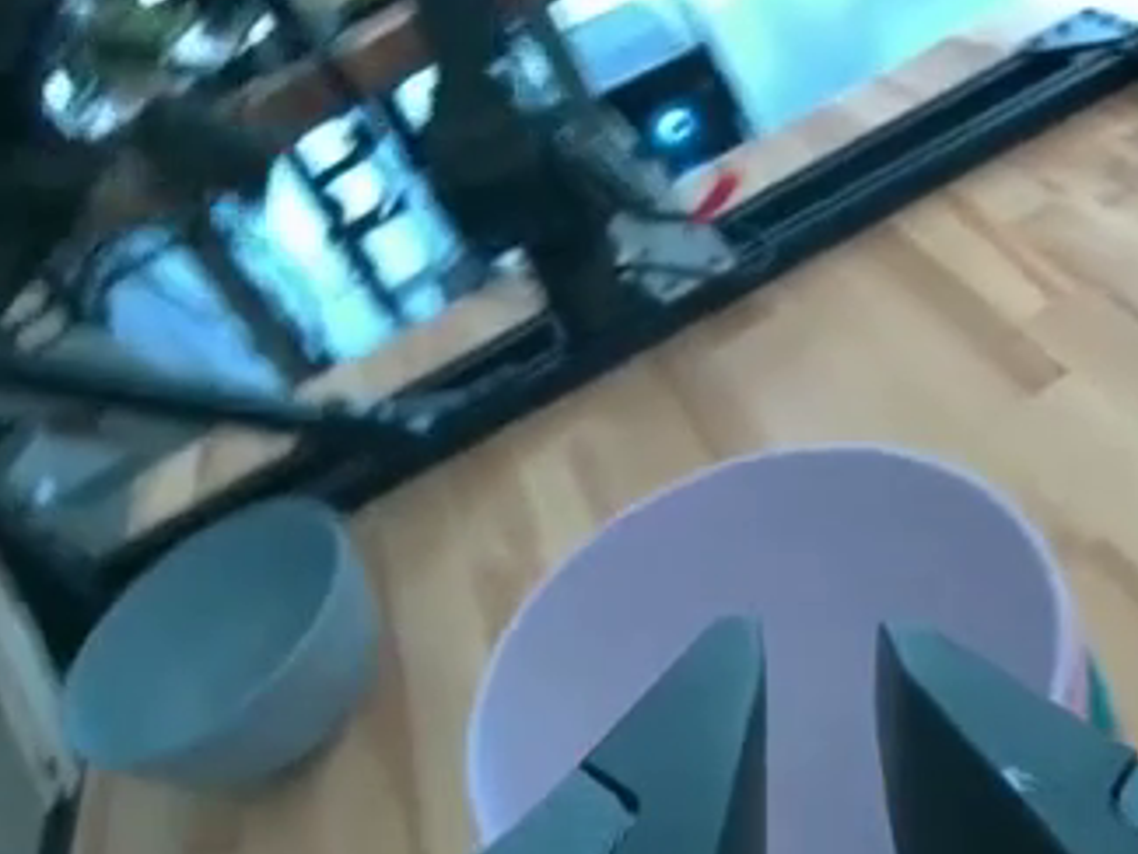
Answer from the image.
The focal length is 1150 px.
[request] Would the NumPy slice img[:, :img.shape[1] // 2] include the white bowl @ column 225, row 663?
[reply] yes
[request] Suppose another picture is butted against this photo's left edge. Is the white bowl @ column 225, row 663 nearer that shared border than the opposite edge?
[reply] yes
